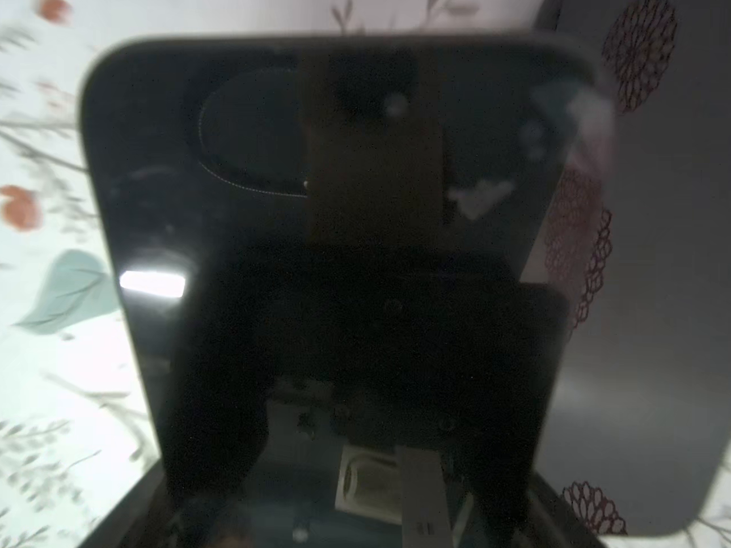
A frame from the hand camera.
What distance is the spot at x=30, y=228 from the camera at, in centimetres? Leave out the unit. 9.5
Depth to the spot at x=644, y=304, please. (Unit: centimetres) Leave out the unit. 10.7
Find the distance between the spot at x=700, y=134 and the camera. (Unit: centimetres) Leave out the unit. 9.2
